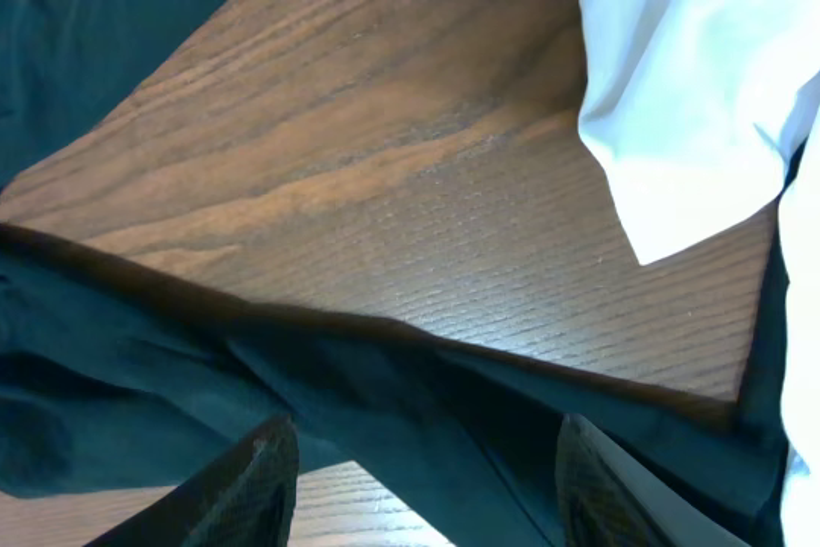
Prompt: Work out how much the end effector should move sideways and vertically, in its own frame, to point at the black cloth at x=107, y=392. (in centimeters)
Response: left by 17.5 cm / down by 9.9 cm

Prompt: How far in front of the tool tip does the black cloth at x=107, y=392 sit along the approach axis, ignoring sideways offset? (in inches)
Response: 5.5 in

